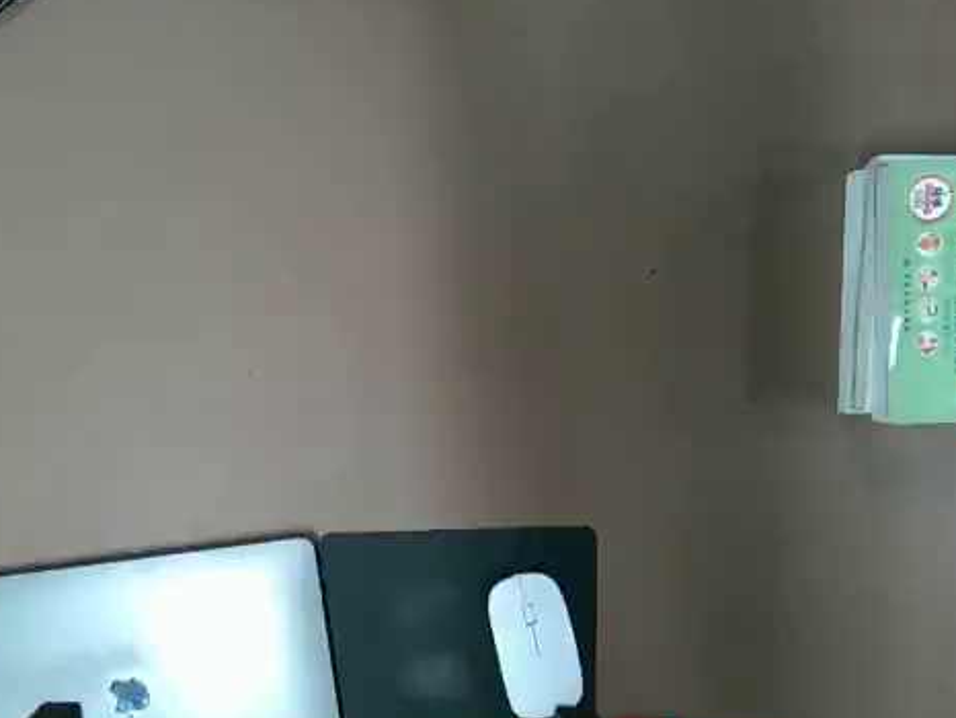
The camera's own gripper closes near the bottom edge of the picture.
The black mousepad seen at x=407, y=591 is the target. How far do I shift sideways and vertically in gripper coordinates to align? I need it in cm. right by 3.1cm, down by 10.5cm
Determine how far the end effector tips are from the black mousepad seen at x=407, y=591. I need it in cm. ~44.6cm
